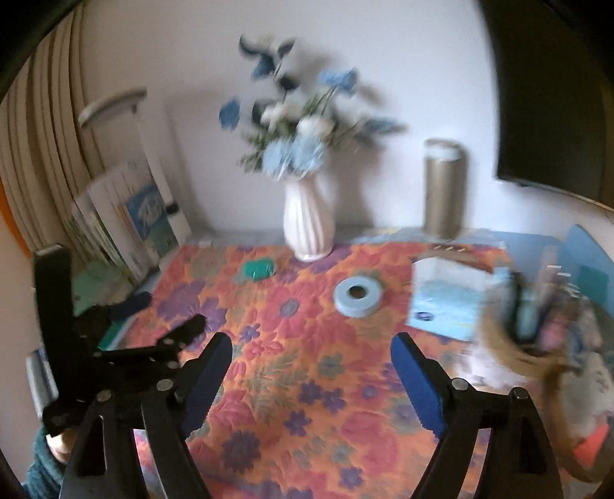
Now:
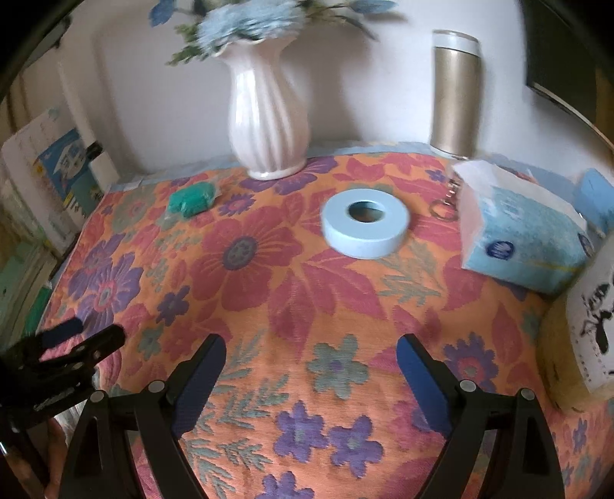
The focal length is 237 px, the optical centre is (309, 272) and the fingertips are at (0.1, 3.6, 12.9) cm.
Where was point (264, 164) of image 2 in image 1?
[305, 250]
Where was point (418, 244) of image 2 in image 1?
[386, 310]
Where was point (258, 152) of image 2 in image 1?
[301, 243]
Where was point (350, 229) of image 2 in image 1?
[348, 301]
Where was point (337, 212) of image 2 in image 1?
[343, 291]
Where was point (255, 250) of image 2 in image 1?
[298, 307]
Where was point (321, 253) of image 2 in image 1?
[332, 313]
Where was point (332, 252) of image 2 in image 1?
[337, 313]
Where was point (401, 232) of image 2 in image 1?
[375, 304]
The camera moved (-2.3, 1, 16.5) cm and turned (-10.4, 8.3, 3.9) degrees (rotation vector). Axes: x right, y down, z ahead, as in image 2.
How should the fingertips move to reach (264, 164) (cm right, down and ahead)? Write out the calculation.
Same point in image 1: (305, 250)
Lens distortion: too large to triangulate
Estimated depth ≈ 24.1 cm
Right of the camera ≈ -5.0 cm
Down from the camera ≈ -12.0 cm
Offset = (right, down, depth) - fingertips = (-5.0, -12.0, 24.1) - (0.1, 3.6, 12.9) = (-5.1, -15.6, 11.2) cm
Between the fingers? no
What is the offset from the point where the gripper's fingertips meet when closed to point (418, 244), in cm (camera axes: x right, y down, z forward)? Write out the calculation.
Same point in image 1: (386, 310)
Lens distortion: small
With the camera's turn undone = (386, 310) rotated by (10.4, -8.3, -3.9) degrees = (350, 262)
Disparity in x = 350 - 418 = -68 px
Pixels from centre = 350 - 309 = 41 px
Depth = (focal length · move right - pixels from centre · move ahead) / disparity = (237 · (-2.3) - 41 · 16.5) / (-68) = (-545.1 - 676.5) / (-68) = -1221.6 / (-68) = 18.0 cm
Right of the camera ≈ 9.1 cm
Down from the camera ≈ -2.3 cm
Offset = (right, down, depth) - fingertips = (9.1, -2.3, 18.0) - (0.1, 3.6, 12.9) = (9.0, -5.9, 5.1) cm
Between the fingers? no
